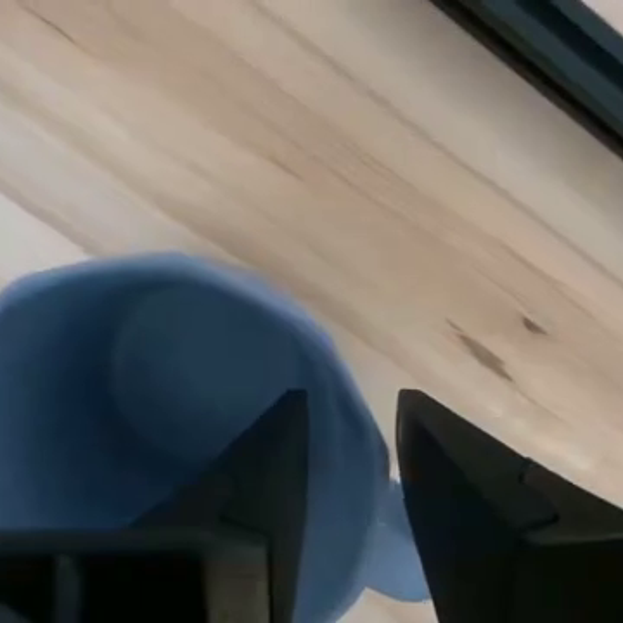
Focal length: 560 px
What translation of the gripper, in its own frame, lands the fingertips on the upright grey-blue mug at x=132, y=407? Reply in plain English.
The fingertips will meet the upright grey-blue mug at x=132, y=407 after a gripper-frame move of 6.4 cm to the left, 2.9 cm down and 5.2 cm forward.
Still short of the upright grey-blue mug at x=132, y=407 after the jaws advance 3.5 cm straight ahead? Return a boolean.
true
